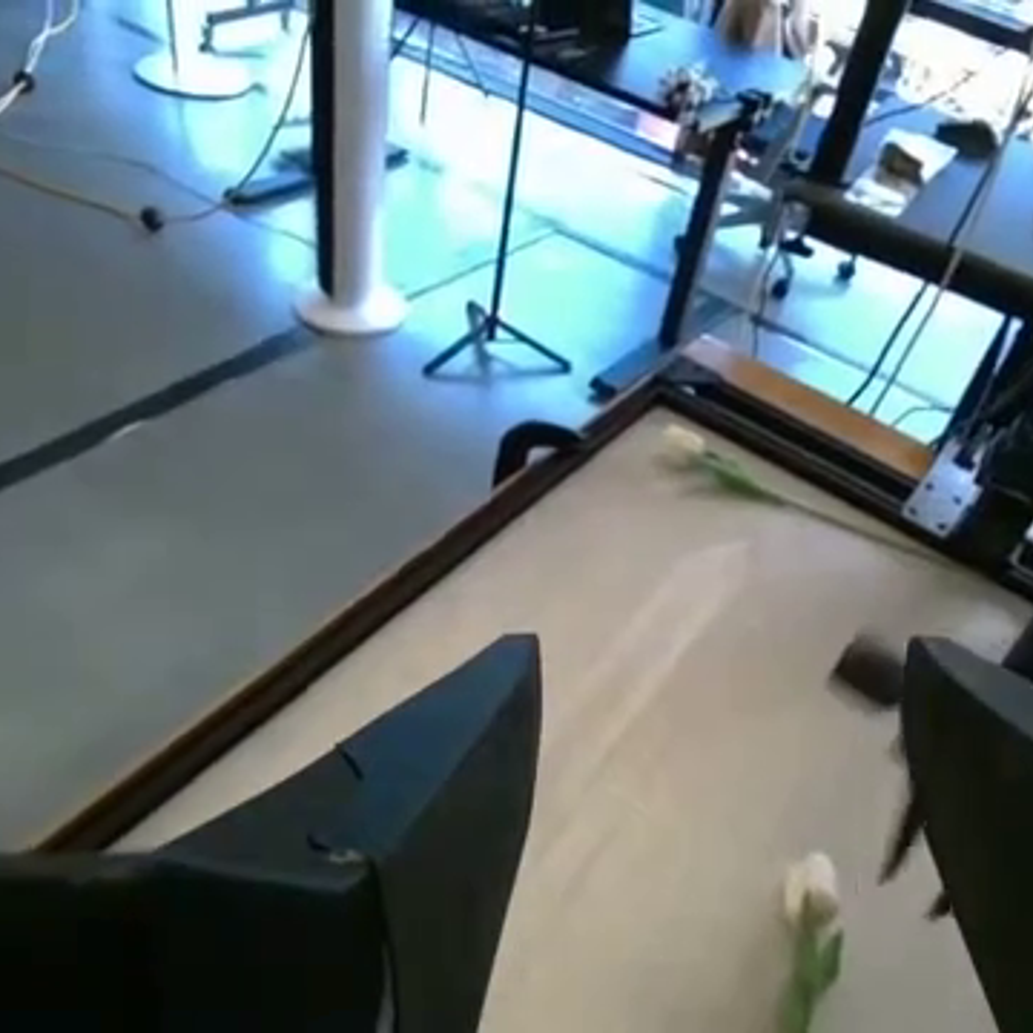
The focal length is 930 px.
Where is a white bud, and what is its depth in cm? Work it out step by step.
Position in the image: (810, 885)
Edge pixels: (812, 853), (812, 925)
Apparent size = 925 − 853 = 72 px
Actual size ≈ 4.6 cm
Depth = focal length × actual size ÷ apparent size = 930 × 4.6 ÷ 72 = 59.4 cm
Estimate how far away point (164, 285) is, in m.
2.481
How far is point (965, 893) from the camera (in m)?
0.088
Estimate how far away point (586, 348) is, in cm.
277.1
